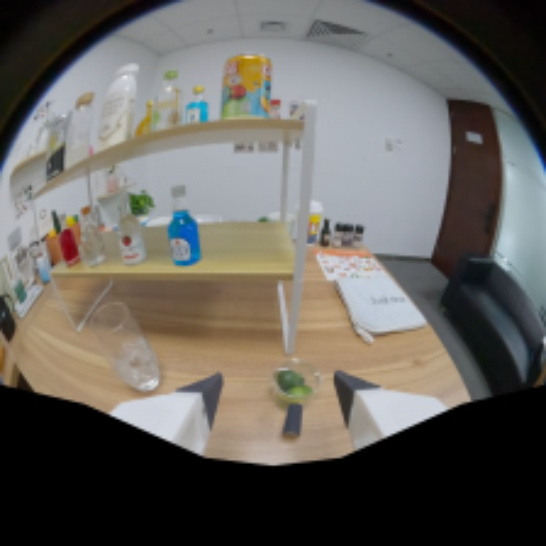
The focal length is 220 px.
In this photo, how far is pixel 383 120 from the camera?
1518 millimetres

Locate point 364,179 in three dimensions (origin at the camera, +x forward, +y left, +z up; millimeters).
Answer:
(1870, -927, 971)

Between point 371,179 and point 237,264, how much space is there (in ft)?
7.074

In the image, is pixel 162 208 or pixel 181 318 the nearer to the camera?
pixel 181 318

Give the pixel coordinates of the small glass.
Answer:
[293, 383]

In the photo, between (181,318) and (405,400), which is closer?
(405,400)

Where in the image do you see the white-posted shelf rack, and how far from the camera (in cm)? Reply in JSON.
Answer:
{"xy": [220, 262], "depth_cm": 26.9}

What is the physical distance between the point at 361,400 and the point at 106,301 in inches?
22.68

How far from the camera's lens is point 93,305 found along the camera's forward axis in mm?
384

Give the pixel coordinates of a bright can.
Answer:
(247, 86)

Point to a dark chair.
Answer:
(500, 322)

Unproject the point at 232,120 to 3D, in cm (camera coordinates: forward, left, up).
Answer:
(15.9, 3.8, 14.5)

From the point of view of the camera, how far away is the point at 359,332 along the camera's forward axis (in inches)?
14.40

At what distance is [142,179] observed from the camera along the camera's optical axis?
165.6cm

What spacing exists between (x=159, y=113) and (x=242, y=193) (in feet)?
6.124

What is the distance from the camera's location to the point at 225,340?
357mm

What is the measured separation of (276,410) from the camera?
0.814 feet

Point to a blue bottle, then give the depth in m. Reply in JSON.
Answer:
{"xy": [184, 237], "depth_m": 0.237}

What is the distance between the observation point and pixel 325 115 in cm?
153.3

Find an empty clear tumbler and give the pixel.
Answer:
(125, 347)

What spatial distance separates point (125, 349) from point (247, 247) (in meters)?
0.220

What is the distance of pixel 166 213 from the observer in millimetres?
1960

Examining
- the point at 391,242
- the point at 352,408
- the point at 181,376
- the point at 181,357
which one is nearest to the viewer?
the point at 352,408
